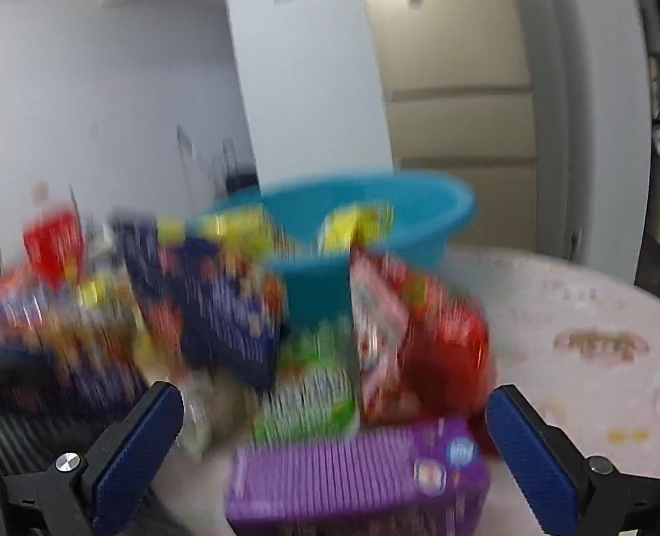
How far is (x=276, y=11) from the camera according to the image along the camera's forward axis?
5.132ft

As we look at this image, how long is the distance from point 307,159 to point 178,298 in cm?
183.4

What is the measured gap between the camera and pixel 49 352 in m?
0.162

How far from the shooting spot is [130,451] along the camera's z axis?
0.073 metres

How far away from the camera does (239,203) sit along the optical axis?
1.705ft

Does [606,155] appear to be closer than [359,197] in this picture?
No

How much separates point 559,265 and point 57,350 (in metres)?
0.522

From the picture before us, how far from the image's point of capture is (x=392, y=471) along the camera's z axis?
13.0 cm

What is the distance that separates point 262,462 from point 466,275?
1.145 ft

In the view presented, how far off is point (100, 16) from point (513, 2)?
286.9cm

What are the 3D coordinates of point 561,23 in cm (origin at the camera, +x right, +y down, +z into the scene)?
(99.4, -107.6, 104.8)

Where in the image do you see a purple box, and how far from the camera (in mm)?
[351, 494], 122 mm

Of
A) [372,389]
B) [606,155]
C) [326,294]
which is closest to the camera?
[372,389]

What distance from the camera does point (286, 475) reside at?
0.134 meters

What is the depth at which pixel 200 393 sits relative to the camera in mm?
221

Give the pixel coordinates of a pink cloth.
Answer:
(656, 359)

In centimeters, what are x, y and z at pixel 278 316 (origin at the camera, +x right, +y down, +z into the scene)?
(-3.0, 2.8, 20.5)

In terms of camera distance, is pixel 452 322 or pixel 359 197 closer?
pixel 452 322

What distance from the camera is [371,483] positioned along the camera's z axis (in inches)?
4.94
